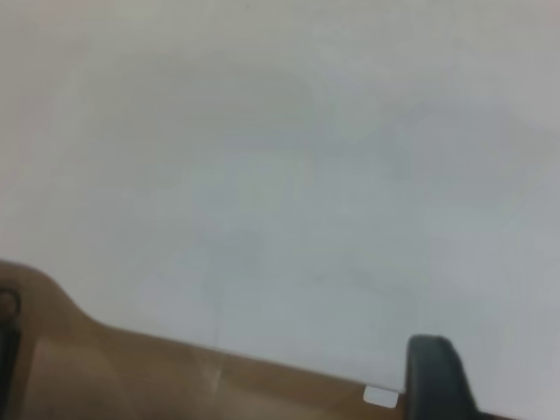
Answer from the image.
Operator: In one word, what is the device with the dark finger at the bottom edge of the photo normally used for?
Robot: Grasping
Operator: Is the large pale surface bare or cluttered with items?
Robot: Mostly bare.
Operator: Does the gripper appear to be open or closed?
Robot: It appears open.
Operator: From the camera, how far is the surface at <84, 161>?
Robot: Roughly 42.9 cm.
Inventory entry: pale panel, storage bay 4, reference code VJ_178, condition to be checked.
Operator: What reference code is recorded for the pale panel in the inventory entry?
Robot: The recorded reference code is VJ_178.
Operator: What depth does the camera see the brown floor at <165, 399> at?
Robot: I'd estimate 122.0 cm.
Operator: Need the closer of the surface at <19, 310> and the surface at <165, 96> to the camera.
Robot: The surface at <165, 96>.
